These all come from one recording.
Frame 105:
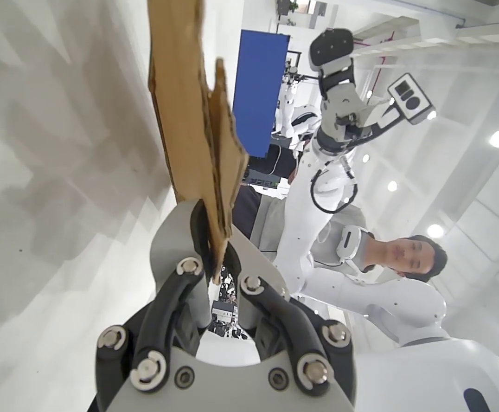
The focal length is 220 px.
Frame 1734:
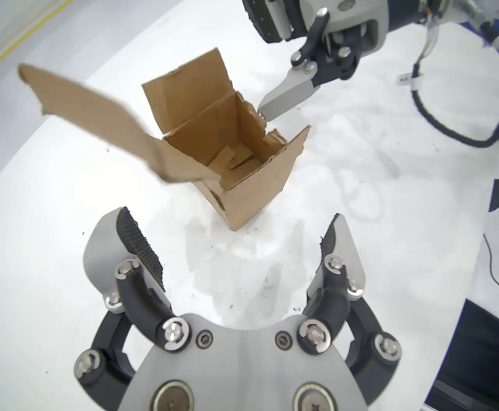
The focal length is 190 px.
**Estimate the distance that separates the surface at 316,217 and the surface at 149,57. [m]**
roughly 0.35 m

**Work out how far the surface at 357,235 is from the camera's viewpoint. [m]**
It's roughly 0.20 m from the lens.

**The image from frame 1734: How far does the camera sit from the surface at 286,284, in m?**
Approximately 0.19 m.

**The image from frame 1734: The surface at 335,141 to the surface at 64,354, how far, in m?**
That's roughly 0.39 m.

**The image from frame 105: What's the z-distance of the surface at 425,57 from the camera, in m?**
That's 5.34 m.

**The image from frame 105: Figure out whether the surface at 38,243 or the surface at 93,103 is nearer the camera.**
That would be the surface at 38,243.

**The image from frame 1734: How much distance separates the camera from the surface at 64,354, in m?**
0.17 m from the camera.

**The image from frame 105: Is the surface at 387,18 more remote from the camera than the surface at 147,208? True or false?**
true

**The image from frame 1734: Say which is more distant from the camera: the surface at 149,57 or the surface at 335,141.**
The surface at 149,57 is the farther one.

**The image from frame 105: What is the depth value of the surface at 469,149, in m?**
Maybe 3.83 m.

